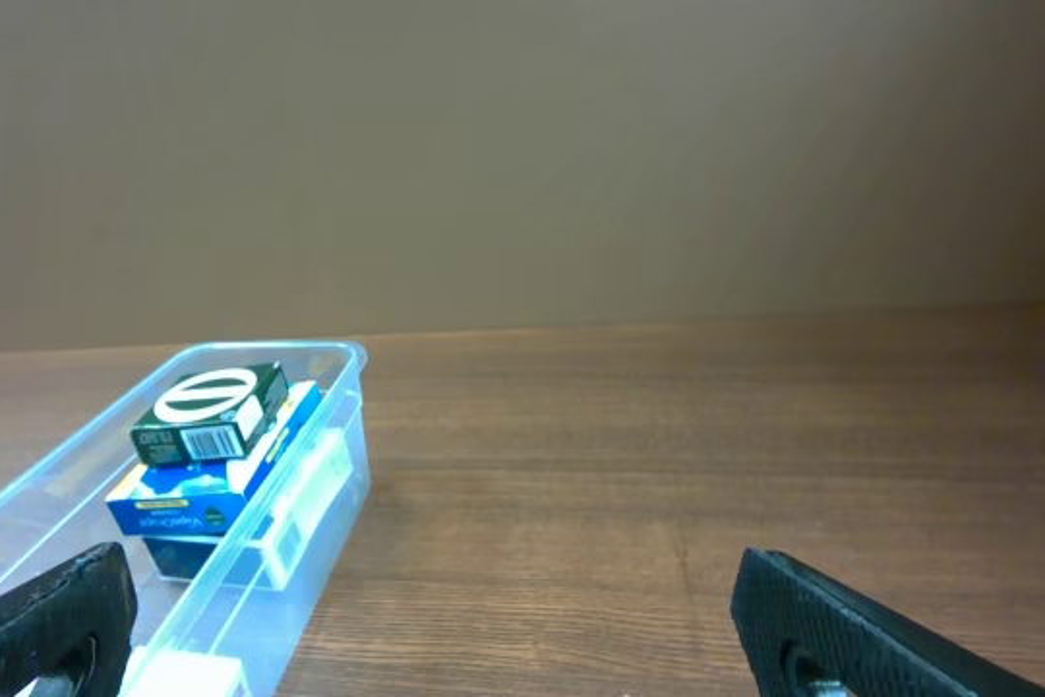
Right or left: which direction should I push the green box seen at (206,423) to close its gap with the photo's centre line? right
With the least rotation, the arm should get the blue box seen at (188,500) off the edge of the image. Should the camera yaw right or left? right
